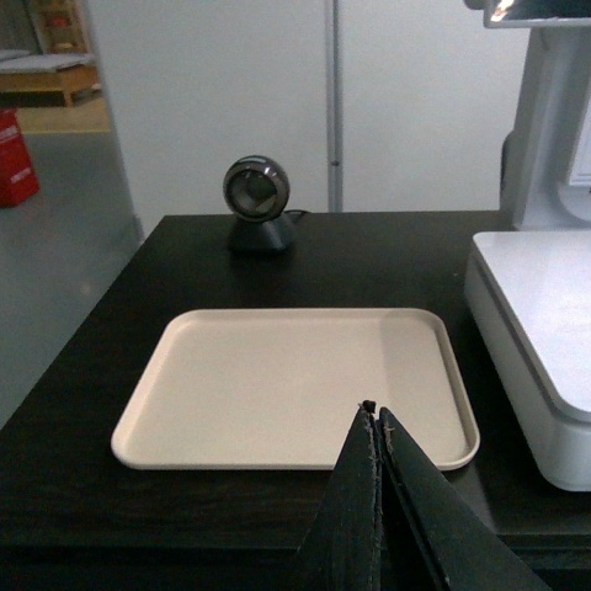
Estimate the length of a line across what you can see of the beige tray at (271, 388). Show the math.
Real size ≈ 30.1 cm
Edges: (136, 388), (463, 389)
Size in pixels = √((463 - 136)² + (389 - 388)²) = 327 px
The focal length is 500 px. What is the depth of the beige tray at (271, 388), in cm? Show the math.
Depth = focal length × real size / size in pixels = 500 × 30.1 / 327 = 46.0 cm
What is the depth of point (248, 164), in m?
0.663
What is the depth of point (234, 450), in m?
0.406
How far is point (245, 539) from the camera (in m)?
0.343
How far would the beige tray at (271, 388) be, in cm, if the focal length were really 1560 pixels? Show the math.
Depth = focal length × real size / size in pixels = 1560 × 30.1 / 327 = 143.6 cm
